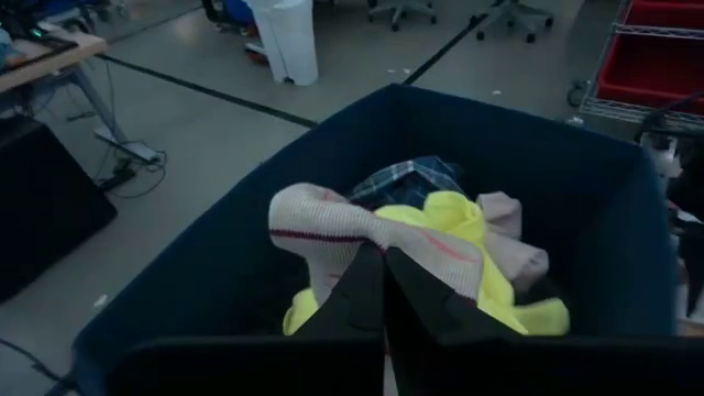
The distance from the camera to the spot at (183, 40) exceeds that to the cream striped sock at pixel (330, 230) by 146.8 in.
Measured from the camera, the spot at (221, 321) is 11.9 in away.
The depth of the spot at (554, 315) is 10.3 in.
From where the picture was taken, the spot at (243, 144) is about 91.5 in away.
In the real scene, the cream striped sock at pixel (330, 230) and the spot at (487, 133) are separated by 12.2 in, point to point.
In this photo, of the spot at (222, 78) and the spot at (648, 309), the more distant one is the spot at (222, 78).
